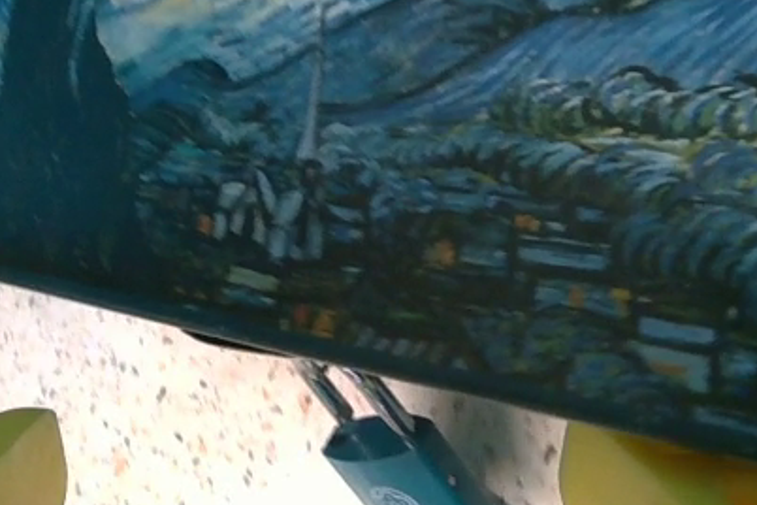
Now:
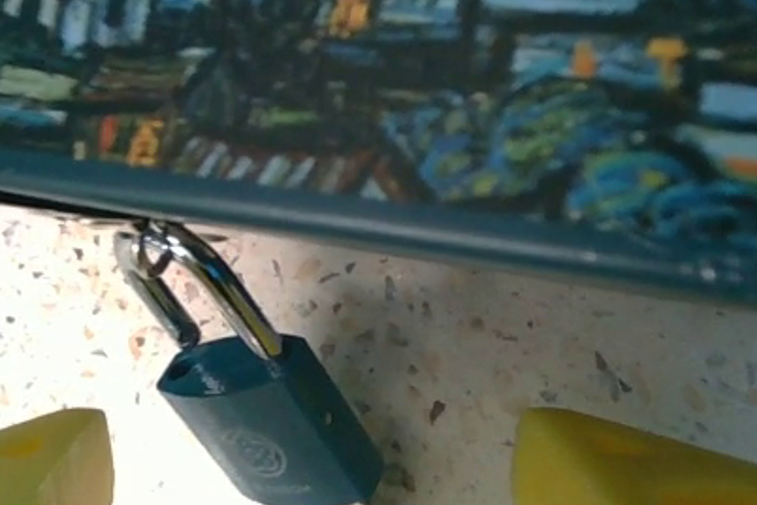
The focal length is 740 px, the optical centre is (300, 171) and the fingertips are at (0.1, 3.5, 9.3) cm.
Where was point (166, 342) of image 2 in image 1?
[329, 420]
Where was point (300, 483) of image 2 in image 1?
out of view
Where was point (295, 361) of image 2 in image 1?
[425, 437]
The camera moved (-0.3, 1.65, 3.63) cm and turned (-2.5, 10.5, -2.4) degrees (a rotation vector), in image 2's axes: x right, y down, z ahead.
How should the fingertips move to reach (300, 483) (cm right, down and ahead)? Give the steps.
Match in image 1: out of view, so can't triangulate
Depth ~ 10.2 cm
Right of the camera = (x - centre x) * depth / focal length = (300 - 300) * 10.2 / 740 = 0.0 cm
Down from the camera = (y - centre y) * depth / focal length = (483 - 171) * 10.2 / 740 = 4.3 cm
From the fingertips = (right, down, depth) - fingertips = (0.0, 4.3, 10.2) - (0.1, 3.5, 9.3) = (-0.1, 0.8, 0.9) cm
If I closed now, would that point be between the fingertips? maybe
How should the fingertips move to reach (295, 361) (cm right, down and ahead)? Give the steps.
Match in image 1: (425, 437)
Lens distortion: small
Without the rotation = (425, 437) rotated by (2.5, -10.5, 2.4) degrees = (277, 400)
Disparity in y = 400 - 361 = 39 px
Pixels from centre = 400 - 171 = 229 px
Depth = (focal length * move down - pixels from centre * move ahead) / disparity = (740 * 1.65 - 229 * 3.63) / 39 = (1221 - 831.27) / 39 = 389.73 / 39 = 10.0 cm
Right of the camera = (x - centre x) * depth / focal length = (295 - 300) * 10.0 / 740 = -0.1 cm
Down from the camera = (y - centre y) * depth / focal length = (361 - 171) * 10.0 / 740 = 2.6 cm
From the fingertips = (right, down, depth) - fingertips = (-0.1, 2.6, 10.0) - (0.1, 3.5, 9.3) = (-0.2, -0.9, 0.7) cm
If I closed now, would that point be between the fingertips? maybe
